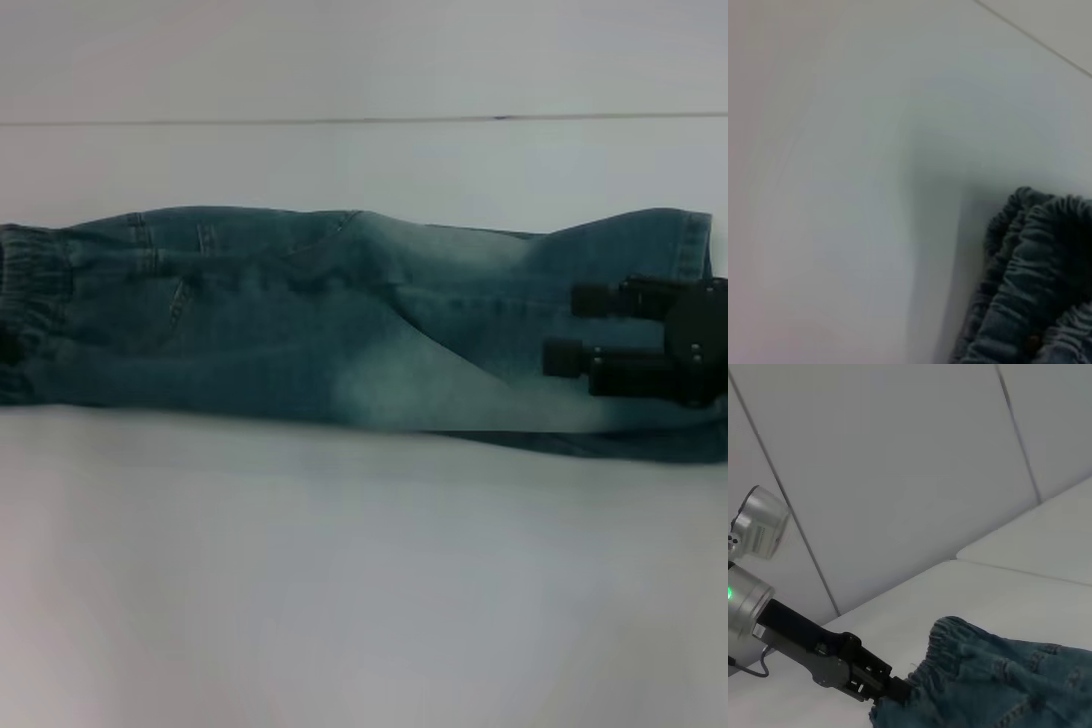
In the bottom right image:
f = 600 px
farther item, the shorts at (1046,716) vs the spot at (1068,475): The spot at (1068,475)
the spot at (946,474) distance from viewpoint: 0.95 m
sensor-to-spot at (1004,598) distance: 0.73 m
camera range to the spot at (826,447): 0.86 m
